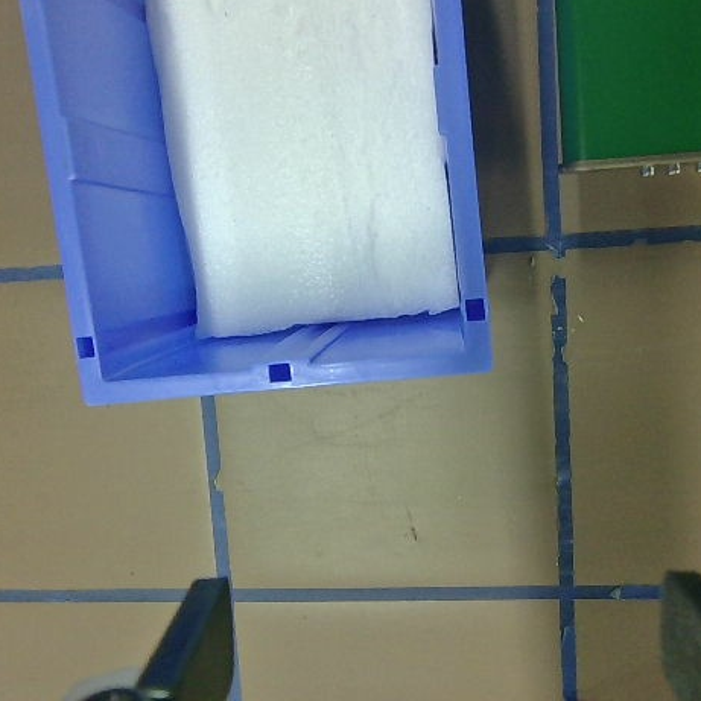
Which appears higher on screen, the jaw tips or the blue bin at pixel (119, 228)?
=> The blue bin at pixel (119, 228)
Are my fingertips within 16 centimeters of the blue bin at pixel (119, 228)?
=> No
